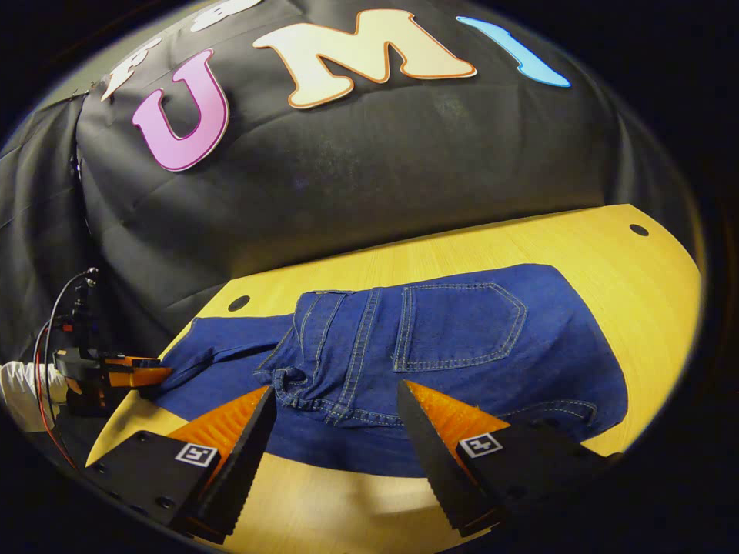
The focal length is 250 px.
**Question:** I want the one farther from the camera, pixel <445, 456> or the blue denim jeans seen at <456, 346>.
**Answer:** blue denim jeans seen at <456, 346>

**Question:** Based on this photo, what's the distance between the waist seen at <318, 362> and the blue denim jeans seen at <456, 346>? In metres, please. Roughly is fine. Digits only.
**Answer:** 0.14

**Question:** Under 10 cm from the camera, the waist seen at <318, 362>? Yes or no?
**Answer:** no

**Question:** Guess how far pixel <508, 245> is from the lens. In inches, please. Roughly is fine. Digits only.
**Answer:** 15

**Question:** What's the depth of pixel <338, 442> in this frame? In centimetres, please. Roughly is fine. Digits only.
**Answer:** 16

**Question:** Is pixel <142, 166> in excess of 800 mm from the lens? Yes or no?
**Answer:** no

